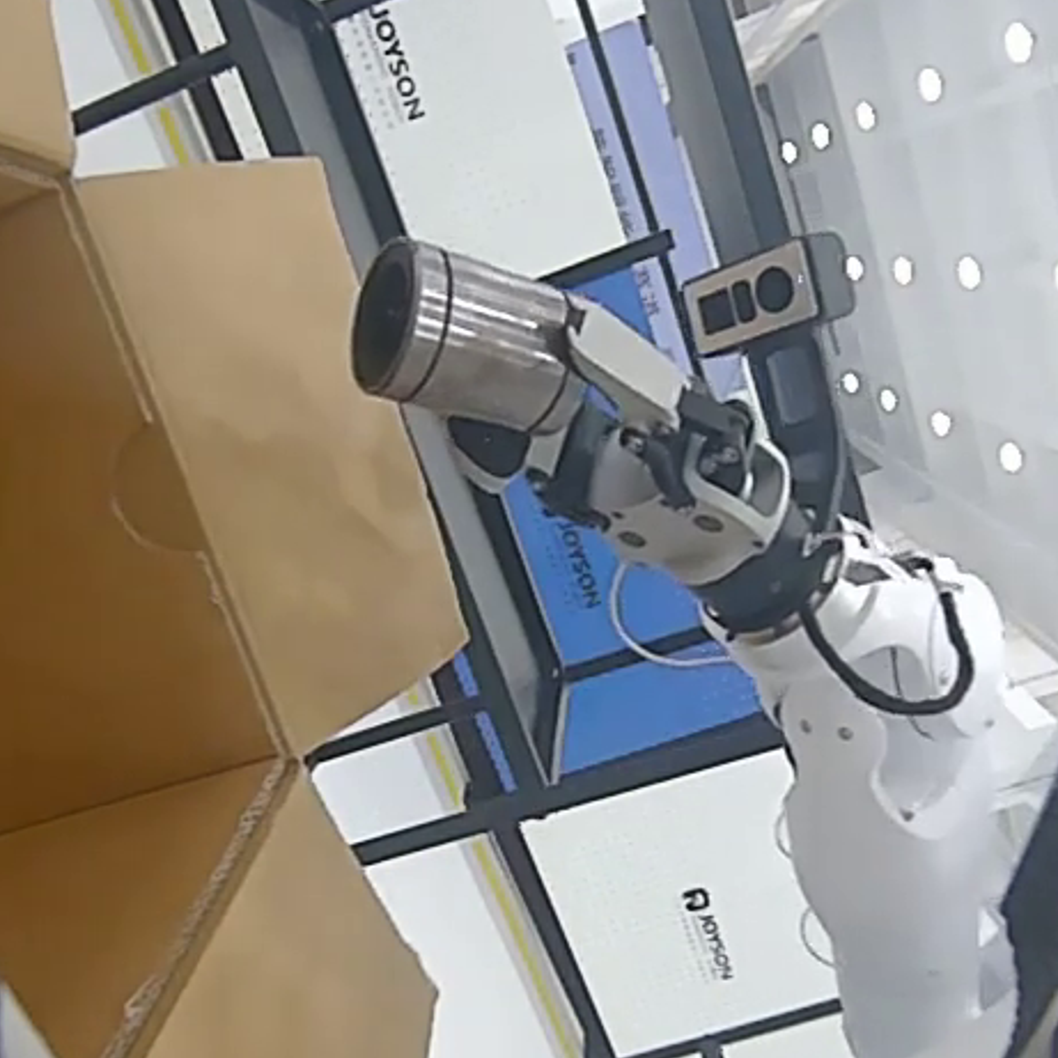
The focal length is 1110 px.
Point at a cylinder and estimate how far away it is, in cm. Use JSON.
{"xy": [453, 333], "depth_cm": 36.1}
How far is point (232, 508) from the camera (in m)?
0.428
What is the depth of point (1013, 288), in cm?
620.5
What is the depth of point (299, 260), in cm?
46.7
